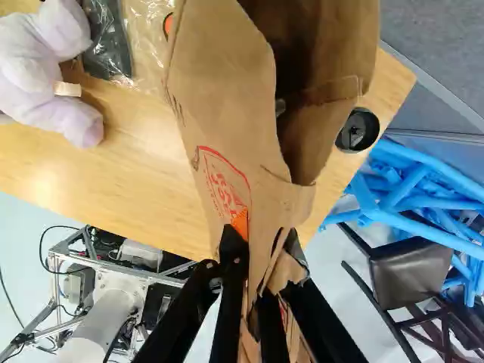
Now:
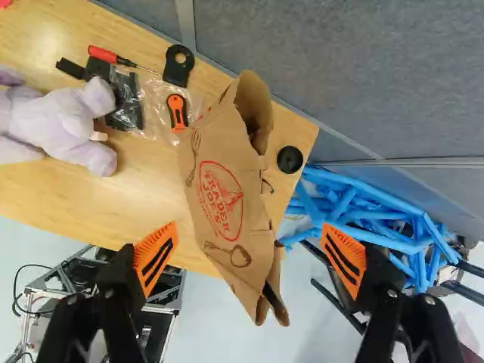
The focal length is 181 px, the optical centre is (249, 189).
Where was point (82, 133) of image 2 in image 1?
[32, 85]
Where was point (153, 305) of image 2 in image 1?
[172, 279]
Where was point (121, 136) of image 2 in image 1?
[105, 88]
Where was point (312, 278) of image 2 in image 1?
[344, 260]
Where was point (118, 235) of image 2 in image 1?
[120, 218]
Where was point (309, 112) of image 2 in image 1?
[403, 47]
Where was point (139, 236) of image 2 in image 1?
[145, 221]
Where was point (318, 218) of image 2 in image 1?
[369, 203]
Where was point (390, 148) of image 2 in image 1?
out of view
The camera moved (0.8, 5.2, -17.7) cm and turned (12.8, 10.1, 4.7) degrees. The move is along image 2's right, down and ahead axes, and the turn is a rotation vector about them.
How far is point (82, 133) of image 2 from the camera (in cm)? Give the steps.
In image 1: (32, 85)
Lens distortion: too large to triangulate
Estimated depth ≈ 38.7 cm
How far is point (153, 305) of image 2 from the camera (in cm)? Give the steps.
In image 1: (172, 279)
Lens distortion: small
Without the rotation = (172, 279) rotated by (-12.8, -10.1, -4.7) degrees = (125, 361)
Parallax in y = 361 - 305 = 56 px
Pixels from centre = 361 - 189 = 172 px
Depth = (focal length · move down - pixels from centre · move ahead) / parallax = (181 · 5.2 - 172 · (-17.7)) / 56 = (941.2 - (-3044.4)) / 56 = 3985.6 / 56 = 71.2 cm
